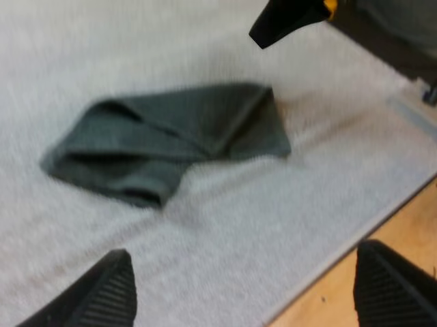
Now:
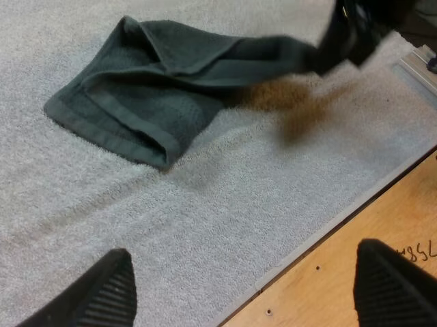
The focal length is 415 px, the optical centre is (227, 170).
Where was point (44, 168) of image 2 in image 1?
[58, 214]
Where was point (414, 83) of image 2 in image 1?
[410, 115]
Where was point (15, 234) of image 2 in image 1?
[30, 278]
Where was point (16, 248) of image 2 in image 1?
[31, 291]
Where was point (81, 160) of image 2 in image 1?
[92, 204]
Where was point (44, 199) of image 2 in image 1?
[57, 244]
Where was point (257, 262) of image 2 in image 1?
[263, 296]
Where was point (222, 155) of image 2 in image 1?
[225, 193]
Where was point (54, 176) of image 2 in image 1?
[66, 222]
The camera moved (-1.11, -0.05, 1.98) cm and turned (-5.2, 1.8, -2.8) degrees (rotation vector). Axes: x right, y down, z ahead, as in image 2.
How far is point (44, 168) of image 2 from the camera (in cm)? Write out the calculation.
In image 1: (58, 214)
Lens distortion: small
With the camera's turn undone = (58, 214) rotated by (5.2, -1.8, 2.8) degrees = (42, 168)
Disparity in x = 42 - 44 = -2 px, too small to triangulate
Depth by eye ≈ 38.2 cm
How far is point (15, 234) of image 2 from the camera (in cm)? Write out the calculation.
In image 1: (30, 278)
Lens distortion: small
With the camera's turn undone = (30, 278) rotated by (5.2, -1.8, 2.8) degrees = (13, 230)
Disparity in y = 230 - 234 = -4 px, too small to triangulate
Depth by eye ≈ 34.2 cm
